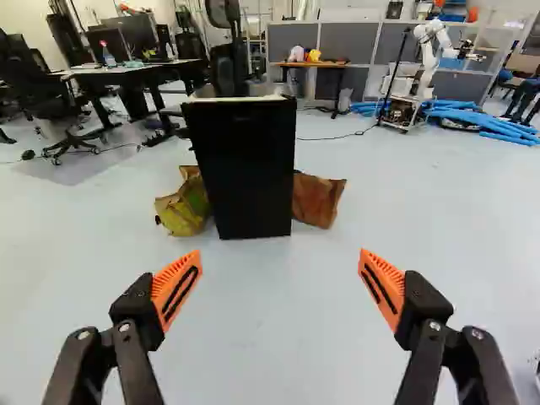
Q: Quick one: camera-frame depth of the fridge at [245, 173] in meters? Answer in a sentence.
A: The camera is separated from the fridge at [245, 173] by 0.99 m.
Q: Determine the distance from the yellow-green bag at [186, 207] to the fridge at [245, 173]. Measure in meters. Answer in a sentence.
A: The distance from the yellow-green bag at [186, 207] to the fridge at [245, 173] is 0.54 m.
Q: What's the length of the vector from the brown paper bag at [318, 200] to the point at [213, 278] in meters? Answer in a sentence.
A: The distance of the brown paper bag at [318, 200] from the point at [213, 278] is about 0.79 m.
